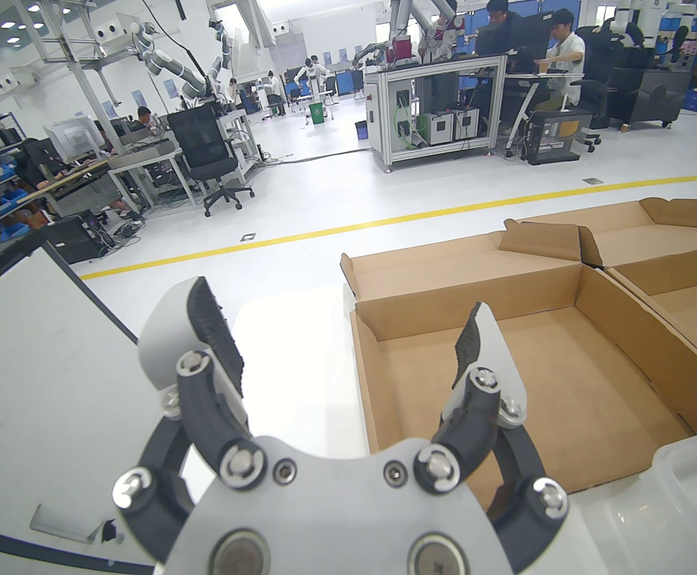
Please report the distance between the lens and the spot at pixel x=582, y=101.
Answer:
261 cm
Could you estimate how far the spot at pixel x=606, y=140 is from the camera?
Answer:
271 cm
How far does the camera sit from the spot at pixel x=498, y=23?
Answer:
240 cm
For the spot at pixel x=545, y=170 and the spot at pixel x=223, y=163, which is farther from the camera?
Answer:
the spot at pixel x=223, y=163
